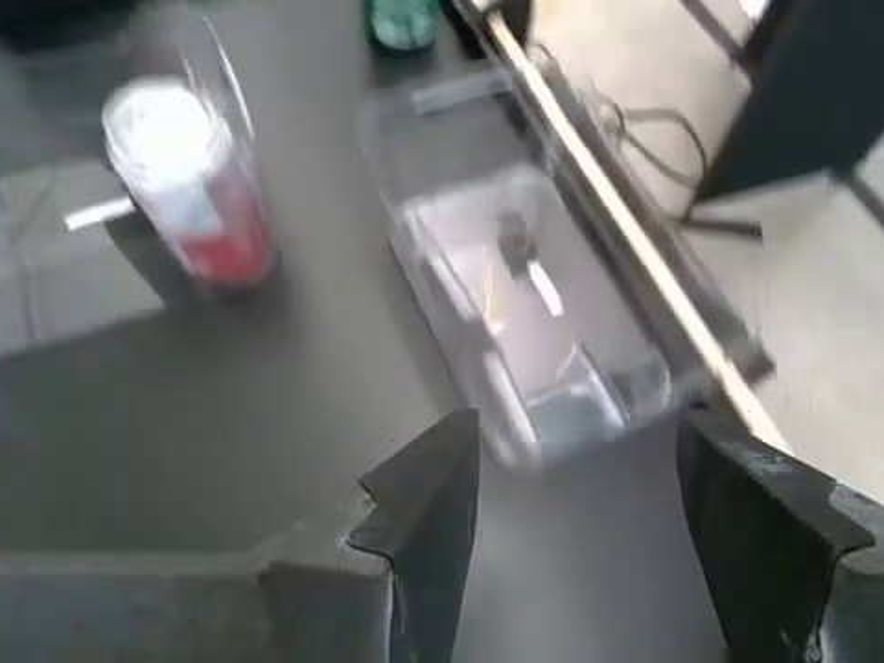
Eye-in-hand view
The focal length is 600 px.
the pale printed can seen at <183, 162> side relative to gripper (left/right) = Left.
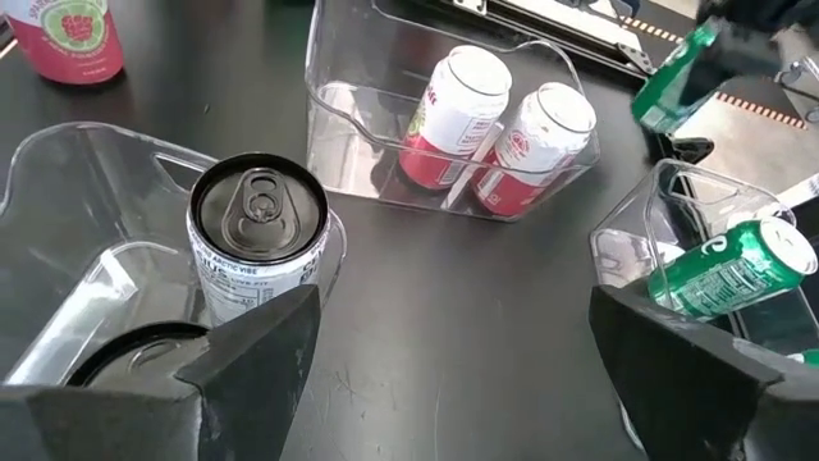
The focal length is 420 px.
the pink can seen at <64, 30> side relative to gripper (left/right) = Left.
